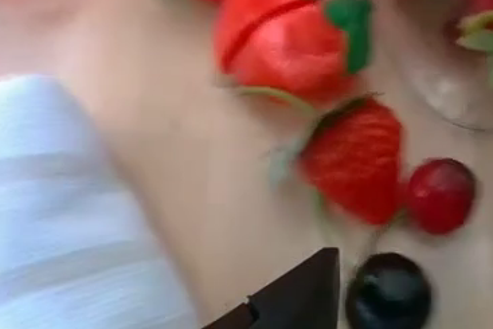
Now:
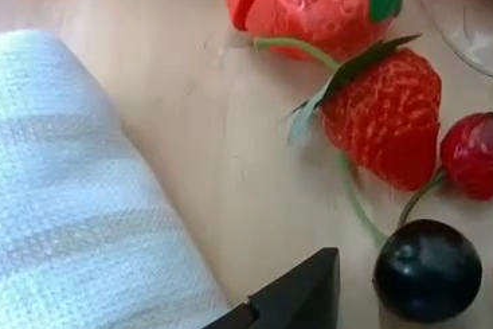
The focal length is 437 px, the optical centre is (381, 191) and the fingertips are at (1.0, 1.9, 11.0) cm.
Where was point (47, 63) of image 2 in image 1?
[48, 107]
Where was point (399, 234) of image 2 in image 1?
[365, 265]
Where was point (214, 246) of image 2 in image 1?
[193, 272]
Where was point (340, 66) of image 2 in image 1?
[317, 115]
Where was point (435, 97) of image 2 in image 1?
[400, 145]
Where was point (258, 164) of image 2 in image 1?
[239, 196]
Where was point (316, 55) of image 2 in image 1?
[295, 103]
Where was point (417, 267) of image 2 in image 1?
[380, 295]
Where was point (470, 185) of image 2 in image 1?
[428, 222]
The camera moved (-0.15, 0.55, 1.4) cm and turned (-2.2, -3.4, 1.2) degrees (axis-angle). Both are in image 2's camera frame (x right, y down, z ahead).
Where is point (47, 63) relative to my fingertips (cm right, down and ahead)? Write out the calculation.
In image 1: (48, 107)
Lens distortion: small
Without the rotation = (48, 107) rotated by (2.2, 3.4, -1.2) degrees = (83, 100)
Parallax in y = 100 - 63 = 37 px
Pixels from centre = 100 - 191 = -91 px
Depth = (focal length × move down - pixels from centre × move ahead) / parallax = (437 × 0.55 - (-91) × 1.4) / 37 = (240.35 - (-127.4)) / 37 = 367.75 / 37 = 9.9 cm
Right of the camera = (x - centre x) × depth / focal length = (47 - 381) × 9.9 / 437 = -7.6 cm
Down from the camera = (y - centre y) × depth / focal length = (63 - 191) × 9.9 / 437 = -2.9 cm
From the fingertips = (right, down, depth) - fingertips = (-7.6, -2.9, 9.9) - (1.0, 1.9, 11.0) = (-8.6, -4.8, -1.1) cm
If I closed now, would that point be between the fingertips? no
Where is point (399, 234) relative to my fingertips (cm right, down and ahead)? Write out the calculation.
In image 1: (365, 265)
Lens distortion: small
Without the rotation = (365, 265) rotated by (2.2, 3.4, -1.2) degrees = (392, 248)
Parallax in y = 248 - 234 = 14 px
Pixels from centre = 248 - 191 = 57 px
Depth = (focal length × move down - pixels from centre × move ahead) / parallax = (437 × 0.55 - 57 × 1.4) / 14 = (240.35 - 79.8) / 14 = 160.55 / 14 = 11.5 cm
Right of the camera = (x - centre x) × depth / focal length = (399 - 381) × 11.5 / 437 = 0.5 cm
Down from the camera = (y - centre y) × depth / focal length = (234 - 191) × 11.5 / 437 = 1.1 cm
From the fingertips = (right, down, depth) - fingertips = (0.5, 1.1, 11.5) - (1.0, 1.9, 11.0) = (-0.5, -0.8, 0.5) cm
If I closed now, would that point be between the fingertips? maybe
